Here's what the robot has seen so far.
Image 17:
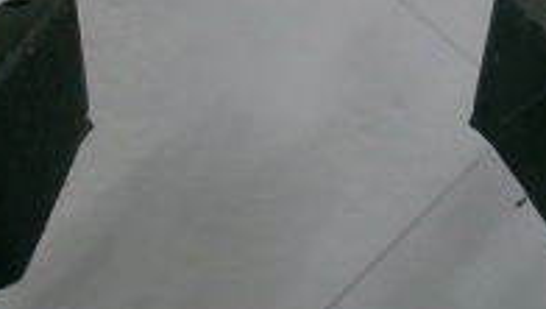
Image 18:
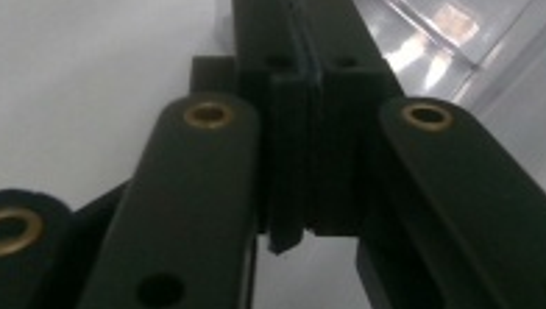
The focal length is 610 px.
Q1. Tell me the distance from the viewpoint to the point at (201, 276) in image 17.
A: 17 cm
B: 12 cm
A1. B

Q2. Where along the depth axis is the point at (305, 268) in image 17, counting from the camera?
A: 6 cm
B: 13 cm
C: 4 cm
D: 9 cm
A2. B

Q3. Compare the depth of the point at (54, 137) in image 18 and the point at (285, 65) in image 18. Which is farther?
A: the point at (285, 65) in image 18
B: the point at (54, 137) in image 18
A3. B

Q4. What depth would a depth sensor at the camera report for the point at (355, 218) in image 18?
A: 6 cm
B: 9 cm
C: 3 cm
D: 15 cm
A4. B

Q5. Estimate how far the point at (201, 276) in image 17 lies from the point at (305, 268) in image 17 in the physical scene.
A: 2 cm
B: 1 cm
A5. A

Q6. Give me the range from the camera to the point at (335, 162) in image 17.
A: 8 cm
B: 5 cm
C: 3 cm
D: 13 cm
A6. D

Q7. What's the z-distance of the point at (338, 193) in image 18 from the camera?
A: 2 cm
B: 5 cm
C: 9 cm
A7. C

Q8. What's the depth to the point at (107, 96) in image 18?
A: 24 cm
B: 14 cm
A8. B

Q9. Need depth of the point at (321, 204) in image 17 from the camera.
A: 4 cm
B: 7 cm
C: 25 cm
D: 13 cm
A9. D

